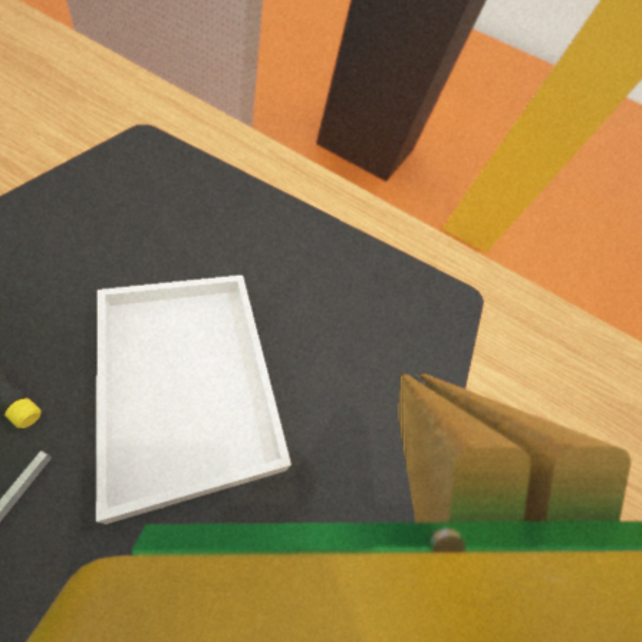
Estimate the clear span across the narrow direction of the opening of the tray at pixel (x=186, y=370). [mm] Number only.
67
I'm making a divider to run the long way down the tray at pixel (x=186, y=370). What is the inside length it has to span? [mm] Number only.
97
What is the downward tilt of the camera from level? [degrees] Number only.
55
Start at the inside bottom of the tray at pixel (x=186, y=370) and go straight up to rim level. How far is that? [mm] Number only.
10
